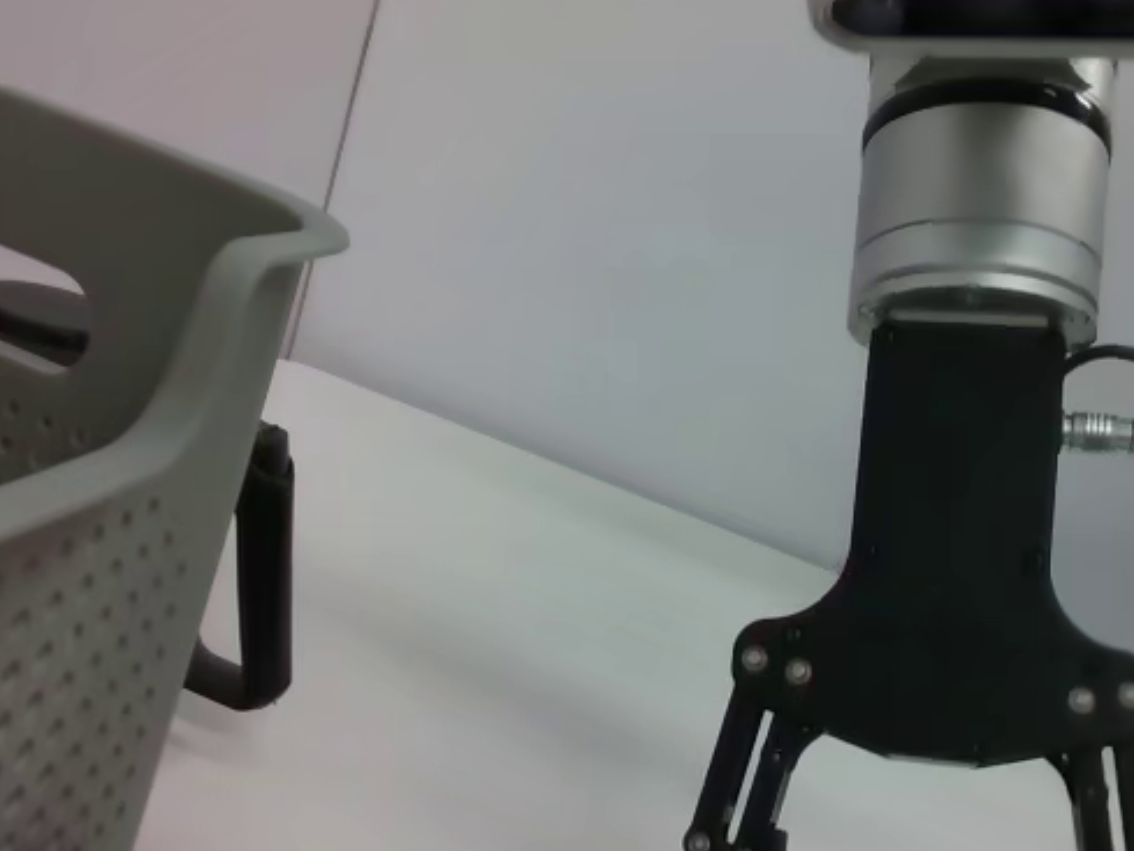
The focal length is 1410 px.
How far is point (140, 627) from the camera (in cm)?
29.1
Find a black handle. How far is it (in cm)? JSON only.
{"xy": [249, 685], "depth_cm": 44.4}
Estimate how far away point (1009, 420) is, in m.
0.302
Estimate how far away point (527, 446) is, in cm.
89.1
